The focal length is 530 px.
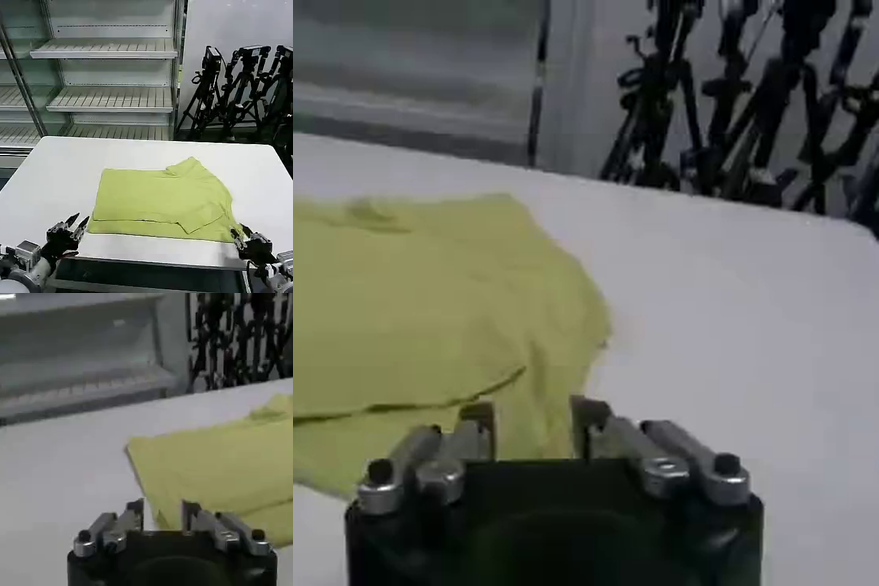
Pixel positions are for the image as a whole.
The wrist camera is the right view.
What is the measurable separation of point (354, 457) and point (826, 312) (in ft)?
1.240

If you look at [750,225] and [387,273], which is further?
[750,225]

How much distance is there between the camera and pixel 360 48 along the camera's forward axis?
4.596 feet

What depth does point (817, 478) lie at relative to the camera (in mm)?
289

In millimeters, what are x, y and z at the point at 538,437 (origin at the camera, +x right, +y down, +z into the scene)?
(-26, 78, 283)

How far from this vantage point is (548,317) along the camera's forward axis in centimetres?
37.9

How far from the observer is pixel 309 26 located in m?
1.379

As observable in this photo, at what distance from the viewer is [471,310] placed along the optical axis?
369 millimetres

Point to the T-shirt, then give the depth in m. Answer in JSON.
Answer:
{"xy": [297, 305], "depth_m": 0.346}

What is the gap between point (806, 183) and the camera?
1.409 meters

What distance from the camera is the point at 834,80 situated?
1.294 meters

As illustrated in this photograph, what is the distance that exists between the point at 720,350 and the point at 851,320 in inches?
5.45

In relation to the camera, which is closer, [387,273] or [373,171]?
[387,273]

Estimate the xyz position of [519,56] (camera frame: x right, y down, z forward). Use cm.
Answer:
(-17.8, -62.4, 139.1)

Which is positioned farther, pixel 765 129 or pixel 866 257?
pixel 765 129

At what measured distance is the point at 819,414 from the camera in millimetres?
338

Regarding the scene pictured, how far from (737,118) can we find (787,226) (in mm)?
719

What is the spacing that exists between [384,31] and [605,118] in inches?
25.93
